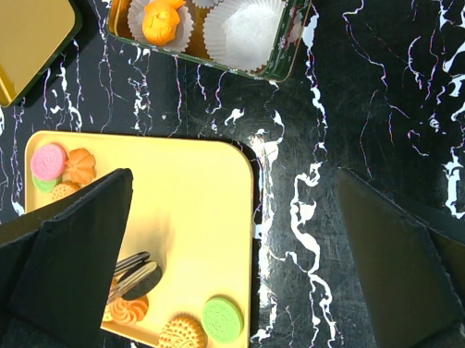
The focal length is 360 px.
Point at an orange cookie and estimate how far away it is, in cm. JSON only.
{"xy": [181, 331], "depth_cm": 36.0}
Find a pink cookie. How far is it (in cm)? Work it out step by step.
Location: (47, 162)
Edges: (48, 144), (48, 180)
Span in the image = 180 − 144 = 36 px
True span ≈ 4.3 cm
Depth = focal length × true span / span in the image = 360 × 4.3 / 36 = 43.0 cm
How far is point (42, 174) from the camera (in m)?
0.429
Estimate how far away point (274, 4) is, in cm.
29.9
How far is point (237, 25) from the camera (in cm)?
32.0
